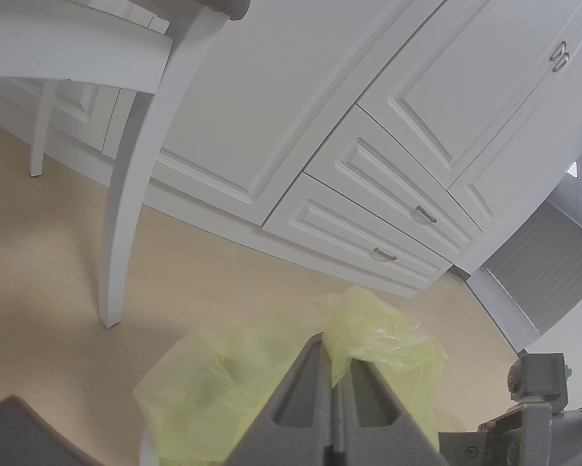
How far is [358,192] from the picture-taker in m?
0.551

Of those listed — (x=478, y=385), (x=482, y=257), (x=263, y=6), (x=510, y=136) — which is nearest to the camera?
(x=263, y=6)

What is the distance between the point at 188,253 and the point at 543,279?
22.413ft

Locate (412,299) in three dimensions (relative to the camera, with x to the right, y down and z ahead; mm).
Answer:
(564, 322, 989)

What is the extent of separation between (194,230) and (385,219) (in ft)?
1.656

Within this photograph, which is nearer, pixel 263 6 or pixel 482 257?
pixel 263 6

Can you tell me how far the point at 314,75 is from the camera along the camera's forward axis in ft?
1.226

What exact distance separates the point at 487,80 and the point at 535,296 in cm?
640.5

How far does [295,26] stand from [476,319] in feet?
6.487

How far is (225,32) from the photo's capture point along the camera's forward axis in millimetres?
313

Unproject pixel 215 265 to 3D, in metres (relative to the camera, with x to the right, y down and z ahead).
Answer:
(-0.172, 0.074, 0.532)

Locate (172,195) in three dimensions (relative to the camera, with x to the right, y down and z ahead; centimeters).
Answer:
(-27.1, -8.1, 51.1)

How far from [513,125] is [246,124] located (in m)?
0.750

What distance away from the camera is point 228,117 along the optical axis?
41.2 centimetres

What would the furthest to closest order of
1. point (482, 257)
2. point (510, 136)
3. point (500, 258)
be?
point (500, 258) > point (482, 257) > point (510, 136)

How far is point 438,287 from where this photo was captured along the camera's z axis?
134.3 centimetres

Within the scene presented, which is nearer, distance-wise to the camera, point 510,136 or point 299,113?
point 299,113

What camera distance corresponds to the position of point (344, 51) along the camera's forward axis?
34.6 centimetres

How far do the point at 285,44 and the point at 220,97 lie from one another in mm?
149

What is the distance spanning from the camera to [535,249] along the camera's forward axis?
12.270 feet

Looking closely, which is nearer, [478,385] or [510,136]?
[510,136]

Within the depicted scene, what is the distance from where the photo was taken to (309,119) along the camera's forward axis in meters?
0.428

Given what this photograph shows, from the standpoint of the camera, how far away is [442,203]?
0.606 meters
